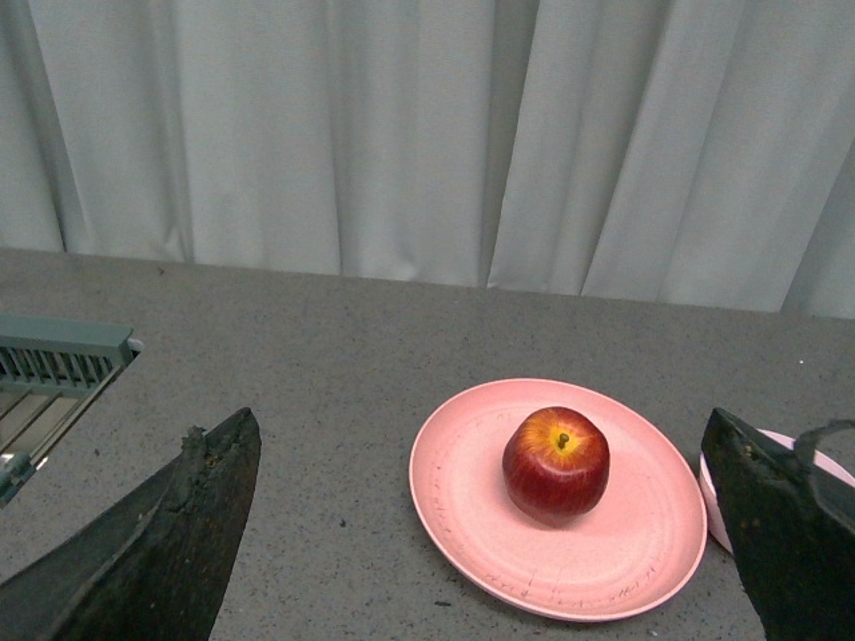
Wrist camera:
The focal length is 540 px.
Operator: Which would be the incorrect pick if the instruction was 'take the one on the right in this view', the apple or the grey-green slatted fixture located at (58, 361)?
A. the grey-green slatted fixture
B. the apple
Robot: A
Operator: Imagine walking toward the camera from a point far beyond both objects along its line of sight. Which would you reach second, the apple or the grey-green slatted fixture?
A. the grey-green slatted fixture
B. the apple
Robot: B
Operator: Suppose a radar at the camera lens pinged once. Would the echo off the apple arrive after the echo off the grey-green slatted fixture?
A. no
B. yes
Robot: A
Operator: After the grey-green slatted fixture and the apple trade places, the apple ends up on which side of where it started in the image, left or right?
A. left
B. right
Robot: A
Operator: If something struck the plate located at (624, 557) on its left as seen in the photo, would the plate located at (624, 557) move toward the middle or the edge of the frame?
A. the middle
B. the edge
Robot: B
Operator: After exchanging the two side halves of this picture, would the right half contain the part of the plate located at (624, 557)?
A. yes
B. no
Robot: B
